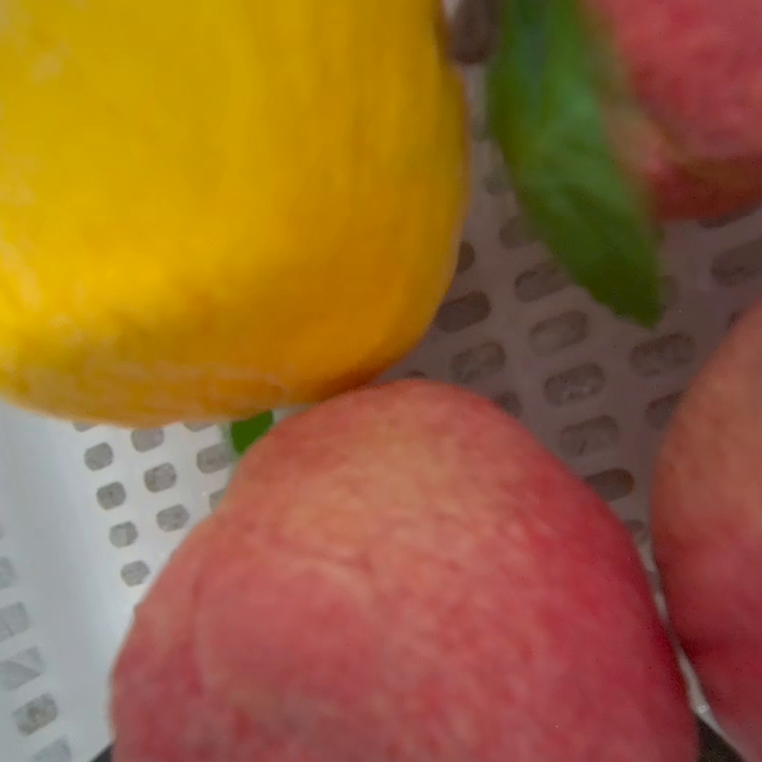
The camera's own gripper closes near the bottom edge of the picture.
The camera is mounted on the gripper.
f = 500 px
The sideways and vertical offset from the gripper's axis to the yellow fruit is 29 mm left and 85 mm up.
